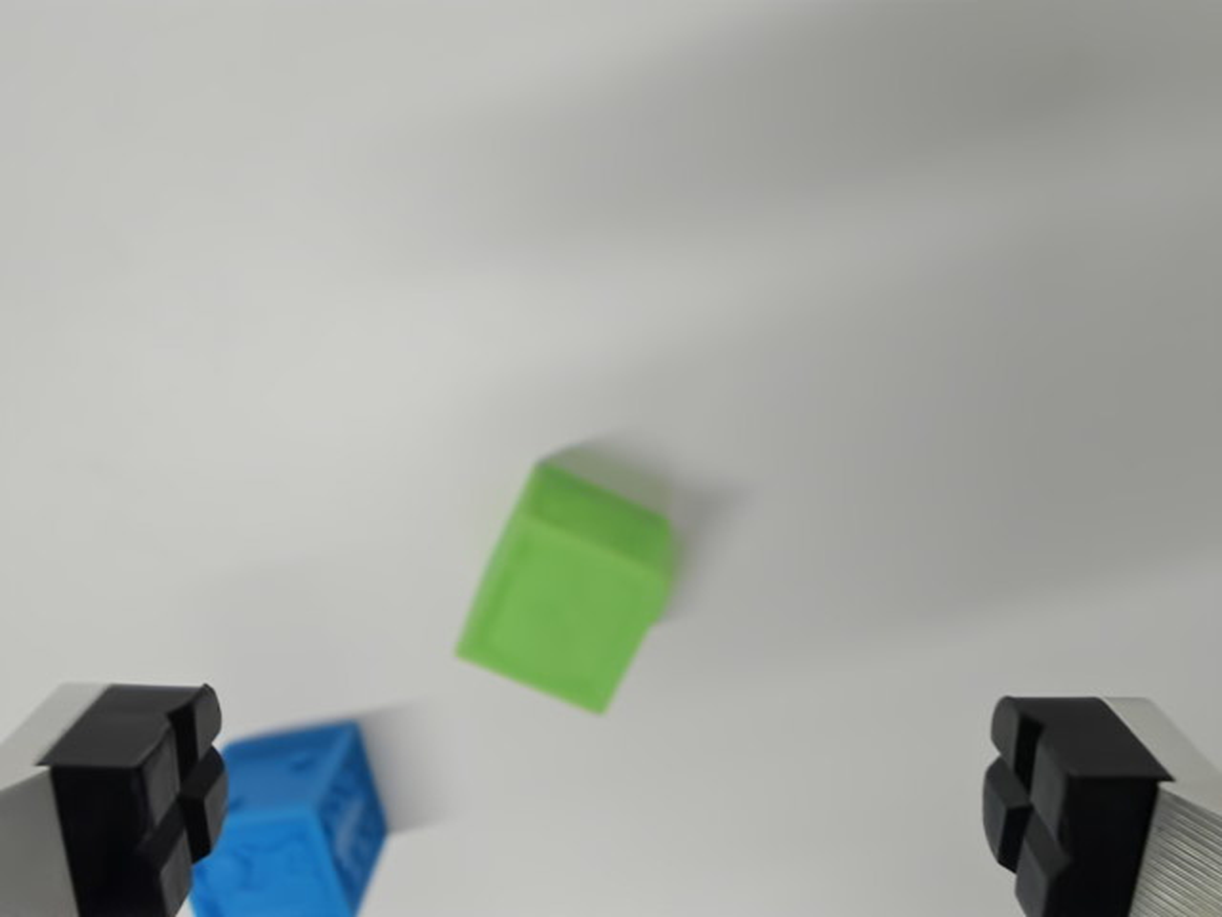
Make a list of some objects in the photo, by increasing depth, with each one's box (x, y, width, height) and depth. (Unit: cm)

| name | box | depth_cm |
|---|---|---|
| green block | [458, 464, 216, 249] | 30.4 |
| blue block | [191, 722, 195, 195] | 33.6 |

